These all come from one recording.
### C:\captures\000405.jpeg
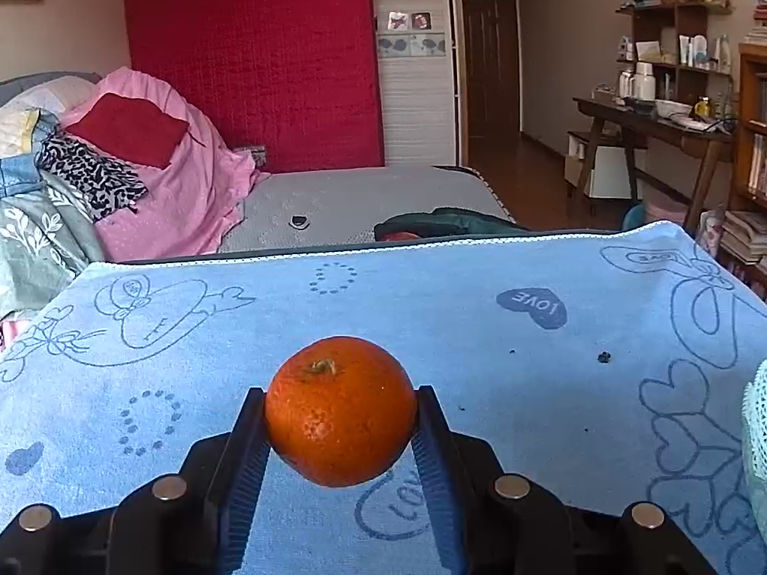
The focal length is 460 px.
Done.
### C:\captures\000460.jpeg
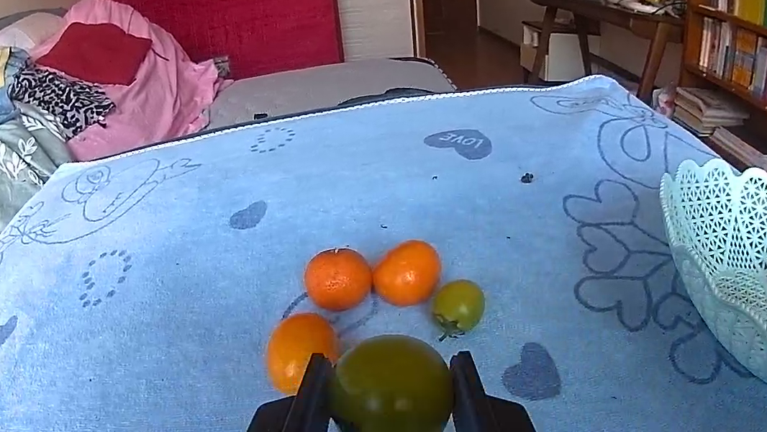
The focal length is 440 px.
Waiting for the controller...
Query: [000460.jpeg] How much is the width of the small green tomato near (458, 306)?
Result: 3.1 cm.
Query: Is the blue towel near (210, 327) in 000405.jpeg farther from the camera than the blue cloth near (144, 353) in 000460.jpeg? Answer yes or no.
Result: Yes.
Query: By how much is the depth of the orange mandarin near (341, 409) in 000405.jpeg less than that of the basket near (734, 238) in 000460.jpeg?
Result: 14.9 cm.
